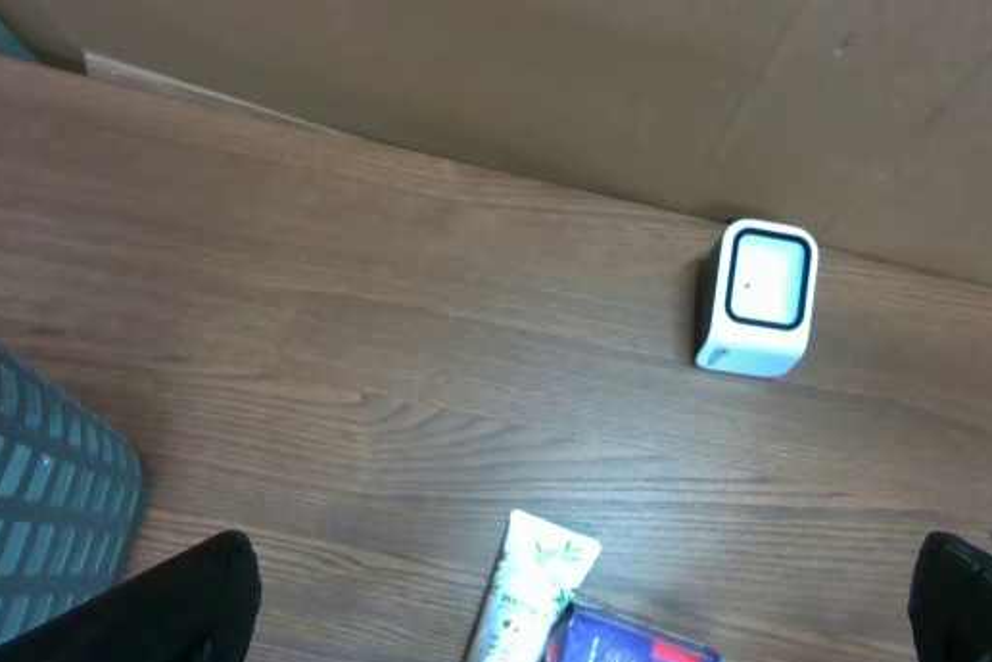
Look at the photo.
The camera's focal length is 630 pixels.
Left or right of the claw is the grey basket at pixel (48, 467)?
Left

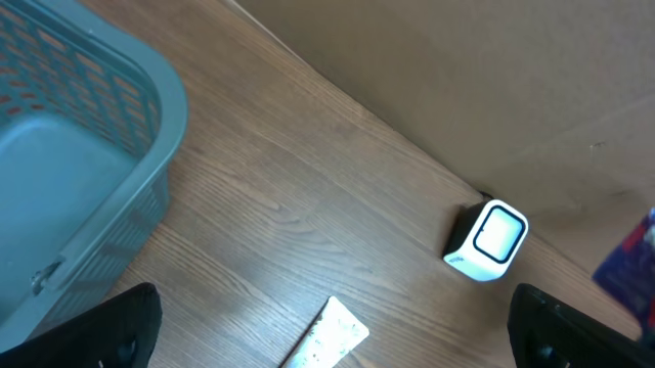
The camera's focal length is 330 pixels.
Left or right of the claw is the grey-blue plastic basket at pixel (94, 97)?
Left

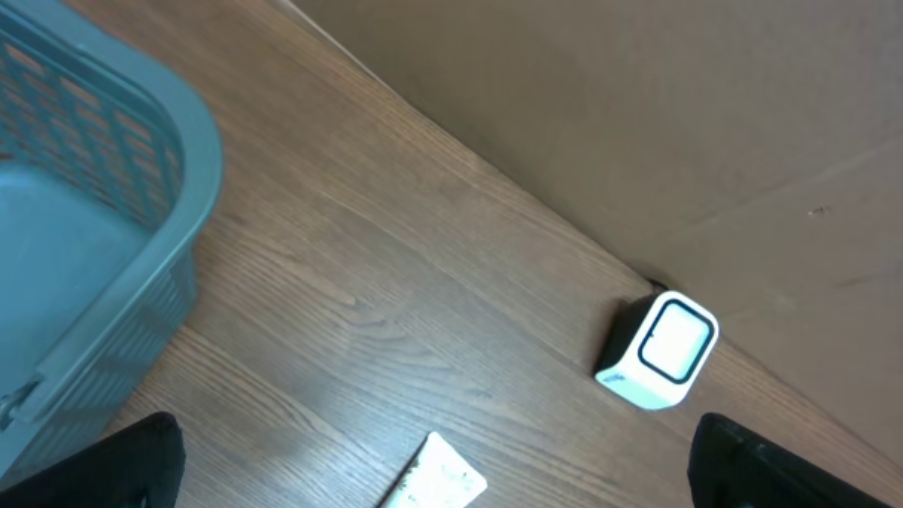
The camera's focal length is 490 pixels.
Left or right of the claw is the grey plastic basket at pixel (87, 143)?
Left

